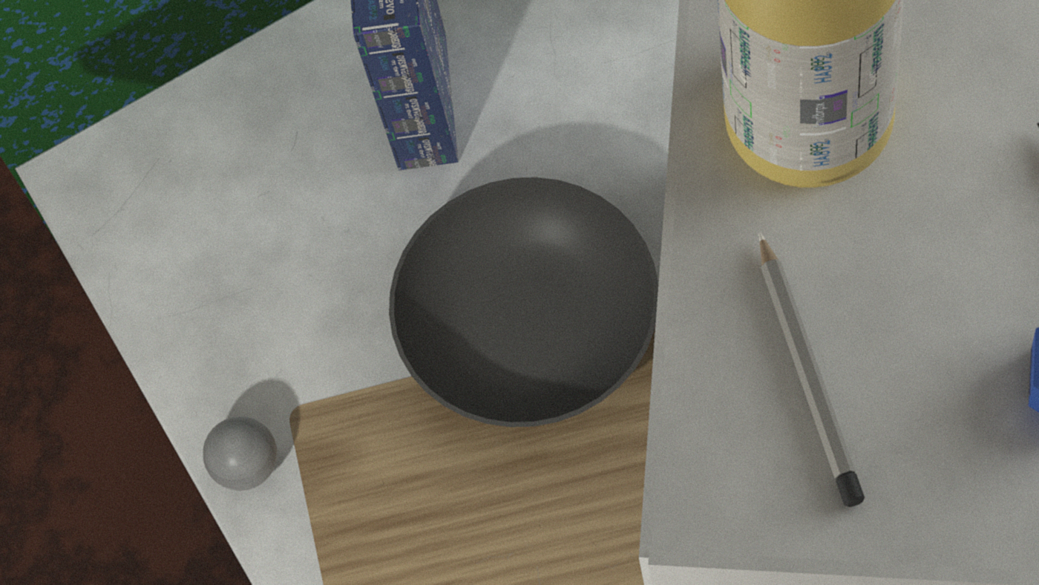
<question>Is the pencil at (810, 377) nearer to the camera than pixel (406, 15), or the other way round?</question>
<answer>pencil at (810, 377)</answer>
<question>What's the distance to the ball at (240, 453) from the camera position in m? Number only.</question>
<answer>1.46</answer>
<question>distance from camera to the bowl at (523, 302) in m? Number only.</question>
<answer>1.52</answer>
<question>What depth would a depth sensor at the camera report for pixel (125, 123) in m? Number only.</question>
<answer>1.60</answer>
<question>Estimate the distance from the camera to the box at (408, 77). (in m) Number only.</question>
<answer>1.46</answer>
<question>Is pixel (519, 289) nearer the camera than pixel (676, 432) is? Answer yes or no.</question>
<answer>no</answer>
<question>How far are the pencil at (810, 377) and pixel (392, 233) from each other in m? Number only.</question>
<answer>0.66</answer>
